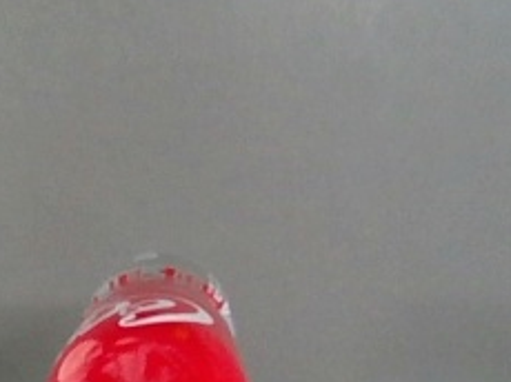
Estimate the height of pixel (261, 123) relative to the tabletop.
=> 0.0 centimeters.
